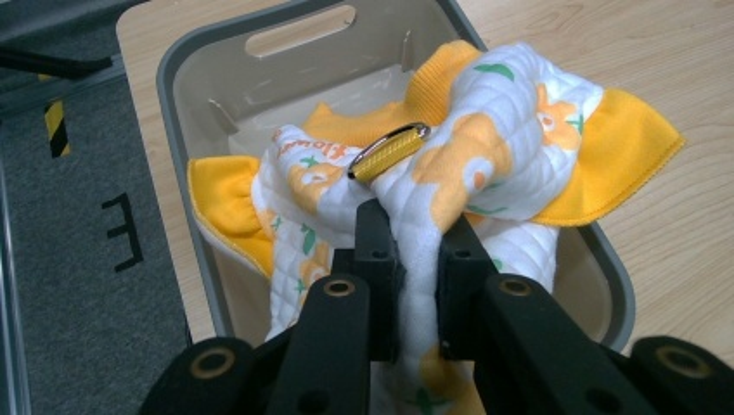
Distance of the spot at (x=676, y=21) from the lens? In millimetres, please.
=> roughly 338 millimetres
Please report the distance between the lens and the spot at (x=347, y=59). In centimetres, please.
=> roughly 30.4 centimetres
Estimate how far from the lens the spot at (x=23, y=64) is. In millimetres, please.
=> roughly 974 millimetres
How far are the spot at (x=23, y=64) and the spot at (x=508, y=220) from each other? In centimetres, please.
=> roughly 132.7 centimetres
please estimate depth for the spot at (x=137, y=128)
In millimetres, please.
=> roughly 1015 millimetres
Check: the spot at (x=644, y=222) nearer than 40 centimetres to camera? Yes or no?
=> yes
